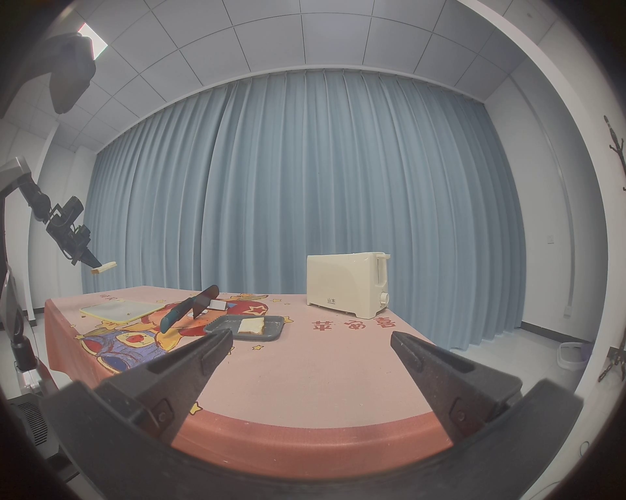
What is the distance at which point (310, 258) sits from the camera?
52.5cm

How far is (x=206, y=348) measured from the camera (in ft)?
0.24

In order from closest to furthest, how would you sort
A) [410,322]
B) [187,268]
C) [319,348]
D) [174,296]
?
1. [319,348]
2. [174,296]
3. [410,322]
4. [187,268]

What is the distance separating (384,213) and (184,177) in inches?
69.79

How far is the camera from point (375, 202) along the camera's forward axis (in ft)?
3.92

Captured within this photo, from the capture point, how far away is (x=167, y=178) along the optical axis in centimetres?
129.7

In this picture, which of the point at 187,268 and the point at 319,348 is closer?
the point at 319,348

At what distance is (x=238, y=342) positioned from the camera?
0.28 metres

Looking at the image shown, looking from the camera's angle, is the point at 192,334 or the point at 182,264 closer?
the point at 192,334

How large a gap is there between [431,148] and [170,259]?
253.0 centimetres

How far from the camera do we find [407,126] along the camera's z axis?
3.969ft

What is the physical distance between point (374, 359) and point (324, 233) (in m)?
1.02

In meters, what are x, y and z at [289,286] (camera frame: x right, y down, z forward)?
(-0.156, 0.265, 1.191)

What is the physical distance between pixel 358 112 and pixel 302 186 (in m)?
0.92

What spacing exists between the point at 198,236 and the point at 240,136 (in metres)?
0.94

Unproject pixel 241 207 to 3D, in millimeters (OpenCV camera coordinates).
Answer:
(-554, -333, 1275)

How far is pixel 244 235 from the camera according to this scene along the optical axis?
1.26 m

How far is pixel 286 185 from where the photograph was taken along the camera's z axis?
1.23m

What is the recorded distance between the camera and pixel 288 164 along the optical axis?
1.24 metres

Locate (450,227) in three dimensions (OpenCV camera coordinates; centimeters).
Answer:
(112.2, -17.9, 113.7)

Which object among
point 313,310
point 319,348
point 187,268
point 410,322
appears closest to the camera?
point 319,348

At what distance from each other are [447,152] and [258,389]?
1951 mm
